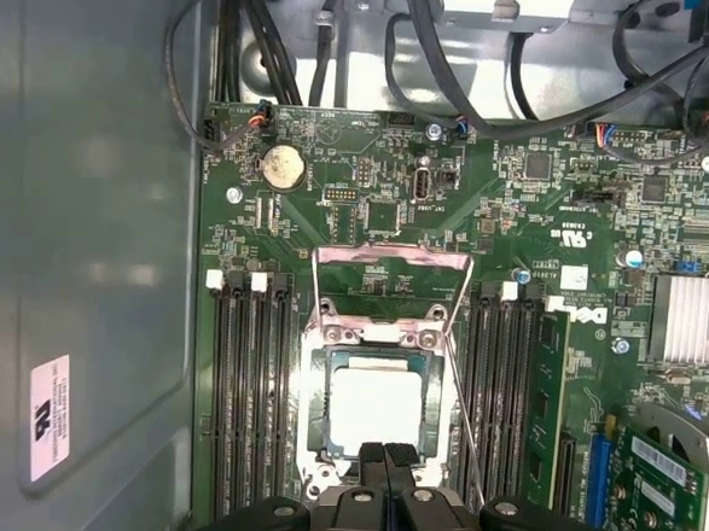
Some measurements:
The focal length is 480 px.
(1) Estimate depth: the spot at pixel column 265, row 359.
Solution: 9.3 in
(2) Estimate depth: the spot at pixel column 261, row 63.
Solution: 9.7 in
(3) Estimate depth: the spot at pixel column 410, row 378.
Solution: 9.0 in
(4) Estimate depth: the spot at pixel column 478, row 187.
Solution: 9.2 in
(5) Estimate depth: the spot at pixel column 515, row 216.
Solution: 9.2 in
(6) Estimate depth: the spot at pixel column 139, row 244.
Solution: 7.0 in
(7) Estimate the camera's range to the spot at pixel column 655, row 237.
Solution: 9.2 in
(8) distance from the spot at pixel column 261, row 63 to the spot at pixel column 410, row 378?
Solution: 6.9 in
